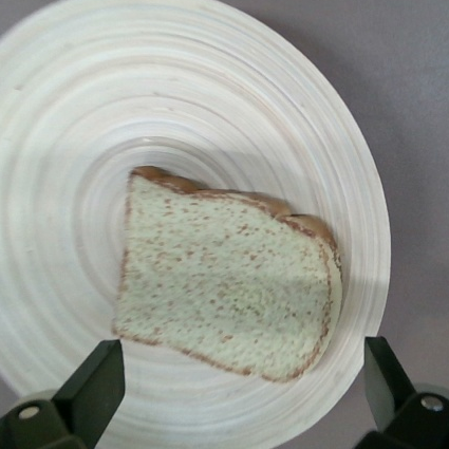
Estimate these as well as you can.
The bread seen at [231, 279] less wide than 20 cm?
Yes
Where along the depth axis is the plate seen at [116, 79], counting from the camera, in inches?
Around 10 in
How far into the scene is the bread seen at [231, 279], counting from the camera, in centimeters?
Around 25 cm
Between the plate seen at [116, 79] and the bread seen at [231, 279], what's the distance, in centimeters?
Around 14 cm
